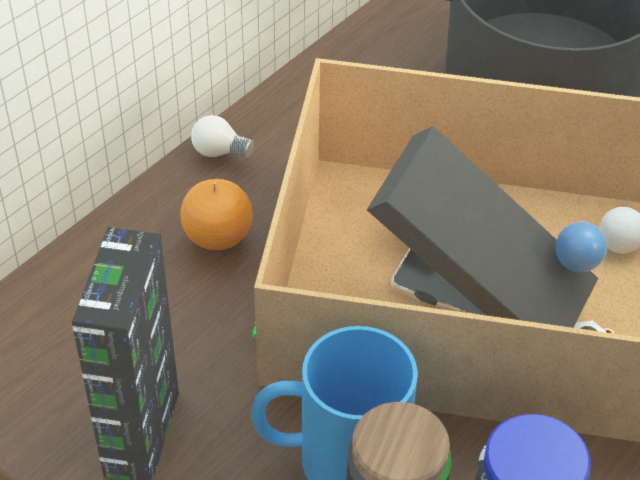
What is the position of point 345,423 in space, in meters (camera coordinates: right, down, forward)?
(0.017, 0.125, 0.887)

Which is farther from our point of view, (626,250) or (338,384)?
(626,250)

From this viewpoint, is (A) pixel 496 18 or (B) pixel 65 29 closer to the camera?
(B) pixel 65 29

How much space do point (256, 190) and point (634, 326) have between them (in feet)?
1.154

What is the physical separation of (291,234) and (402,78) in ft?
0.543

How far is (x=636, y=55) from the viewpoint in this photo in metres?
1.169

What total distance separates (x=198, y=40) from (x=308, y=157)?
210mm

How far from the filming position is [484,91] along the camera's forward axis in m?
1.106

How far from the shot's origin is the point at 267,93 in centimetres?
126.5

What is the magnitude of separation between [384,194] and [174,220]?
24.4cm

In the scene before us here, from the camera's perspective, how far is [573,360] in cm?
94.3

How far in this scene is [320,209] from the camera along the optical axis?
1.158 m

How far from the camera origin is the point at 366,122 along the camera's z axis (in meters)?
1.155

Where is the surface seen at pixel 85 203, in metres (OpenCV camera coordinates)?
(-0.223, -0.035, 1.243)

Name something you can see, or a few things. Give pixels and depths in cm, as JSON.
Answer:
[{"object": "box", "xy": [477, 235], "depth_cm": 100.3}, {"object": "ball", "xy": [621, 229], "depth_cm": 110.1}]

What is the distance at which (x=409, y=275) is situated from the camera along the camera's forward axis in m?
1.097

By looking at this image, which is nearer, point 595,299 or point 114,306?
point 114,306

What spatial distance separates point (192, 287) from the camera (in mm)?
1100
